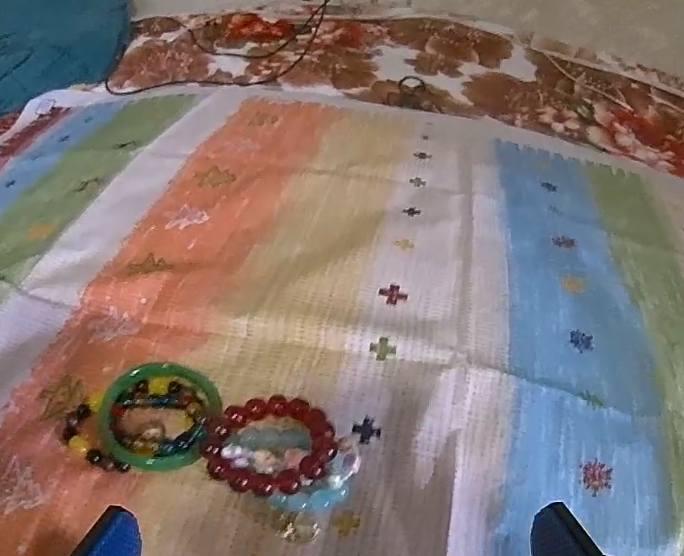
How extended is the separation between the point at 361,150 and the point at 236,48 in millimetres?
417

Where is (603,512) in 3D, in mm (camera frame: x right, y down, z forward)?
(149, 125, 228)

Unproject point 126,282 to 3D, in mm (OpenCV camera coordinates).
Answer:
(-165, -2, 357)

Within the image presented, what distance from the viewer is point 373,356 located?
304 mm

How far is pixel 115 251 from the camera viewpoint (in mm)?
385

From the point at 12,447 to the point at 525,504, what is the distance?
303mm

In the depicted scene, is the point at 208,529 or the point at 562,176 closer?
the point at 208,529

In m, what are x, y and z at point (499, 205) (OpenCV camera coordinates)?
(0.149, -0.073, 0.457)

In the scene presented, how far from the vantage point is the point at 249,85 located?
0.68 m

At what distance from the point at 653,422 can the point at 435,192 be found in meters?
0.28

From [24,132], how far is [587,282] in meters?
0.75

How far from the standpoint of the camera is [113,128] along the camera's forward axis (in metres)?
0.58

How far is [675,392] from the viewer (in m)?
0.30

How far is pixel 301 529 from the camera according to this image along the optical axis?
0.22 meters

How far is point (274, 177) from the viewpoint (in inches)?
18.62

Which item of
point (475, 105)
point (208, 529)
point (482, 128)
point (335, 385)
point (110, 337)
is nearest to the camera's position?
point (208, 529)

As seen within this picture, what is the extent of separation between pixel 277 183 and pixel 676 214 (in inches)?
18.41

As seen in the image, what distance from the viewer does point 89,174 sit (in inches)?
19.11

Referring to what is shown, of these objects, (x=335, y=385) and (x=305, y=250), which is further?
(x=305, y=250)

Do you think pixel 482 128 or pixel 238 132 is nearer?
pixel 238 132

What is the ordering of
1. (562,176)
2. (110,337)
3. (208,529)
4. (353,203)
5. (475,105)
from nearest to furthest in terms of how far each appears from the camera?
1. (208,529)
2. (110,337)
3. (353,203)
4. (562,176)
5. (475,105)

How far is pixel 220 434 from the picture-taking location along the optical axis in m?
0.25

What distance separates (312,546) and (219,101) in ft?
1.84
